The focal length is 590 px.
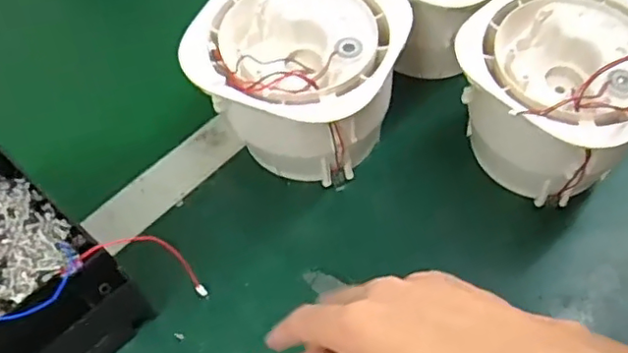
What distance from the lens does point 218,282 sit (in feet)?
1.379

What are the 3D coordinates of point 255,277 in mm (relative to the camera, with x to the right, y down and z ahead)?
(-41, 74, 425)

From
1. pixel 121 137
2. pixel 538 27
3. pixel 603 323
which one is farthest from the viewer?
pixel 121 137

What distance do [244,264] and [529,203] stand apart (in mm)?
220

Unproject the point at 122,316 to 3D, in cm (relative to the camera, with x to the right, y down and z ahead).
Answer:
(-12.4, 9.2, 39.1)

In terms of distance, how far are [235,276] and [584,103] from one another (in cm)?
26.6

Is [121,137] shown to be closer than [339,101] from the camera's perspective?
No

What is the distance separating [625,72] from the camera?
1.231ft

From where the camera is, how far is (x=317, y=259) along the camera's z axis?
1.421 ft

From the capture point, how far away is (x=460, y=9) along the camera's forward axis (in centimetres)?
43.8

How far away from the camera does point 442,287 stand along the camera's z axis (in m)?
0.254

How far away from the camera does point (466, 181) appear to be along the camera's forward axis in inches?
18.03

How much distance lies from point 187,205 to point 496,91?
0.241 m

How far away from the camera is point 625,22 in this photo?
1.355 ft

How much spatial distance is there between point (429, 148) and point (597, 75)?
13.5 centimetres

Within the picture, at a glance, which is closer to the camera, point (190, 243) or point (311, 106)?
point (311, 106)

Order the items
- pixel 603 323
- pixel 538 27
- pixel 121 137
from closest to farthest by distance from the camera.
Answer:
pixel 603 323
pixel 538 27
pixel 121 137

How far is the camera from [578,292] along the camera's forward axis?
1.309ft

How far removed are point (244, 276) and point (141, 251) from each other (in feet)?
0.236

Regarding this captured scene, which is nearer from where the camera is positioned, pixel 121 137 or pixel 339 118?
pixel 339 118

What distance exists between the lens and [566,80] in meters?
0.420

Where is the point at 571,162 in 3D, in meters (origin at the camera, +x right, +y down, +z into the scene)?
(0.175, -0.009, 0.383)
